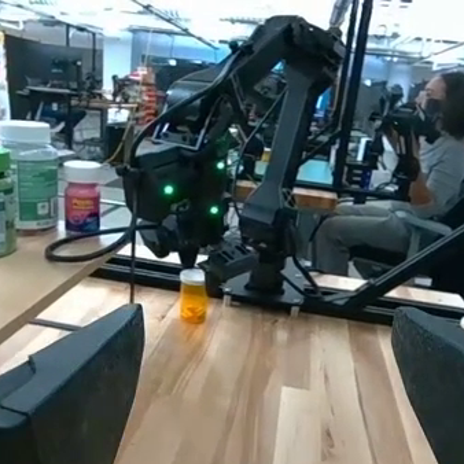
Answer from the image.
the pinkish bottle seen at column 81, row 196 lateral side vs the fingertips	Left
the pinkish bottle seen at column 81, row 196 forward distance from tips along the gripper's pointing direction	376 millimetres
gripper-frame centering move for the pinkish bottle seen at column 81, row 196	Left: 181 millimetres and down: 54 millimetres
